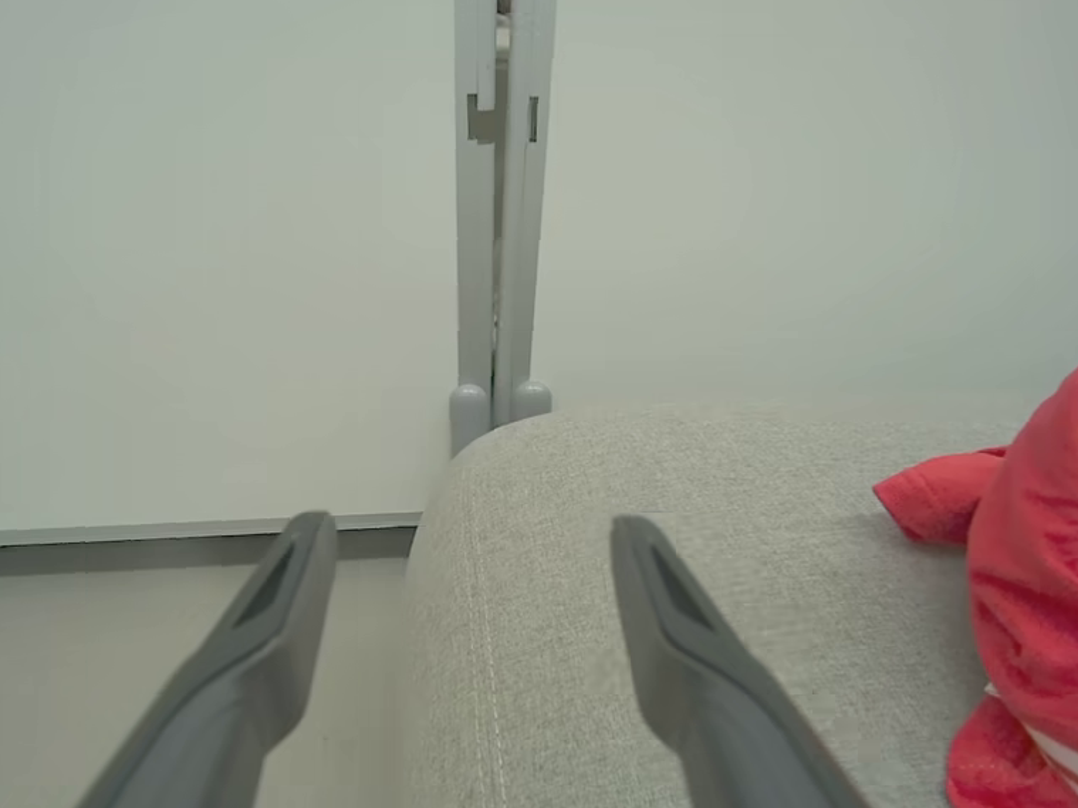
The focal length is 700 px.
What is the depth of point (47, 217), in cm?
60.7
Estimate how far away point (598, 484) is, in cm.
35.4
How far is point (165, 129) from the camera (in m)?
0.577
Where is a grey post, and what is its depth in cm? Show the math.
Position in the image: (497, 179)
Opposite edges: (457, 210), (542, 211)
Size in the image = √((542 − 457)² + (211 − 210)²) = 85 px
Actual size ≈ 7.7 cm
Distance = focal length × actual size ÷ size in the image = 700 × 7.7 ÷ 85 = 63.4 cm
